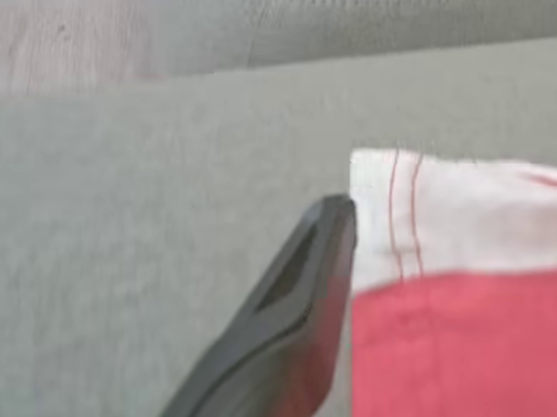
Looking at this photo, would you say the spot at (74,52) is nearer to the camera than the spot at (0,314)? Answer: no
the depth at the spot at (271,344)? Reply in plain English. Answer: 8.2 centimeters or so.
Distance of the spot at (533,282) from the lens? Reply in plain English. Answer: Maybe 15.2 centimeters.
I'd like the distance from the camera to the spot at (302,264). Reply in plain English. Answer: Roughly 9.5 centimeters from the viewpoint.
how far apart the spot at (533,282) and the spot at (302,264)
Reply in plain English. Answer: roughly 8.0 centimeters
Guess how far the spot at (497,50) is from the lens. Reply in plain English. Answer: About 27.9 centimeters from the camera.
